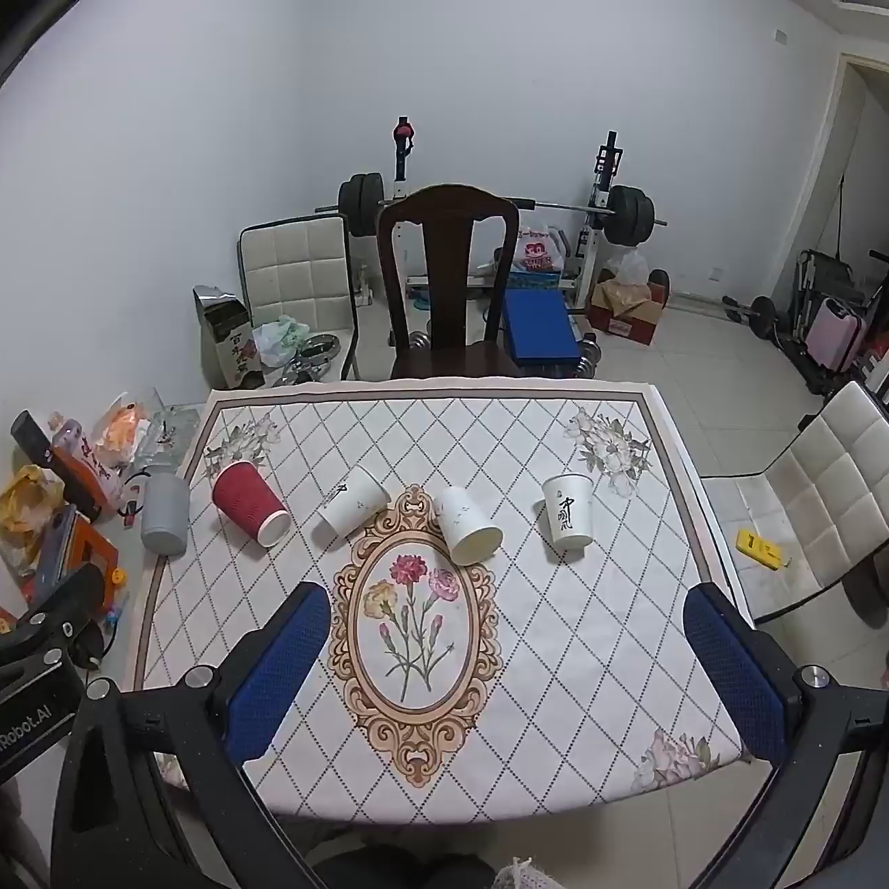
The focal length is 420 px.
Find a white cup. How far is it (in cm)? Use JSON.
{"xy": [470, 535], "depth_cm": 51.0}
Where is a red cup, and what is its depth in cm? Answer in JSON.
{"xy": [245, 498], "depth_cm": 50.2}
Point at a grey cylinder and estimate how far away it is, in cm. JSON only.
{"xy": [166, 513], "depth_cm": 47.1}
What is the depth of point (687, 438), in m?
1.811
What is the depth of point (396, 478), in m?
0.636
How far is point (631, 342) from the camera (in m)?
2.250
